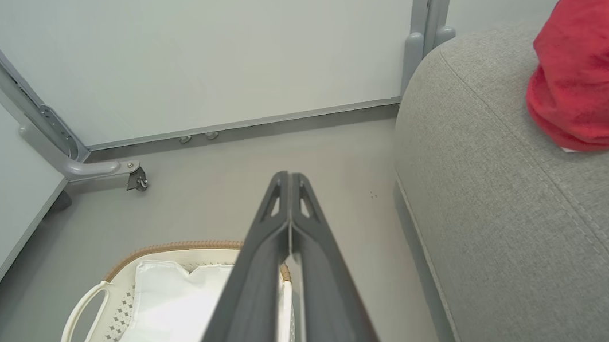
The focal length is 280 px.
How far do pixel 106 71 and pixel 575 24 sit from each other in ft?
2.669

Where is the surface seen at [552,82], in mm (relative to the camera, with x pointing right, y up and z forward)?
(176, 63, 207)

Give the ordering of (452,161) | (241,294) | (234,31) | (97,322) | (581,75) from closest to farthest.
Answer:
(241,294)
(581,75)
(452,161)
(97,322)
(234,31)

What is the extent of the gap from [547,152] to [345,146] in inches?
20.72

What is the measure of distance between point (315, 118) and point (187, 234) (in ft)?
1.586

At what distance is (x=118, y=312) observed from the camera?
417 mm

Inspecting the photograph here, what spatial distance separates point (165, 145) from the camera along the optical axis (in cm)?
87.5

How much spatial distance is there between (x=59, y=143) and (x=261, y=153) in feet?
1.925

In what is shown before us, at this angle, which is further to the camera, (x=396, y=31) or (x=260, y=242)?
(x=396, y=31)

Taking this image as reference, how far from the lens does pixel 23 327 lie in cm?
52.5

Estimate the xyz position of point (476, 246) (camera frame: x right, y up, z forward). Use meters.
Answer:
(0.155, -0.068, 0.271)

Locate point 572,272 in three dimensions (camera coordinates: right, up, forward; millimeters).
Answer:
(173, -65, 193)

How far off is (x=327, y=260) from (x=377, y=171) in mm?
627

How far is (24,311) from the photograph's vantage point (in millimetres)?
547

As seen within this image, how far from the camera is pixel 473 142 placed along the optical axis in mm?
285

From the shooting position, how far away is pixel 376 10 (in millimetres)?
582

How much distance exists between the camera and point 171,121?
751 mm

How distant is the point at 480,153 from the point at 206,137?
76.8 cm

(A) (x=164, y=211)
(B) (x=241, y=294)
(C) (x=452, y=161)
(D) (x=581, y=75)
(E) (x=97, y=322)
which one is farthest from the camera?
(A) (x=164, y=211)

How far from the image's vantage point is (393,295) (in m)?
0.486

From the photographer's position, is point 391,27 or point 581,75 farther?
point 391,27

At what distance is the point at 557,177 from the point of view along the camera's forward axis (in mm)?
217

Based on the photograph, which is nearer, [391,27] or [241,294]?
[241,294]
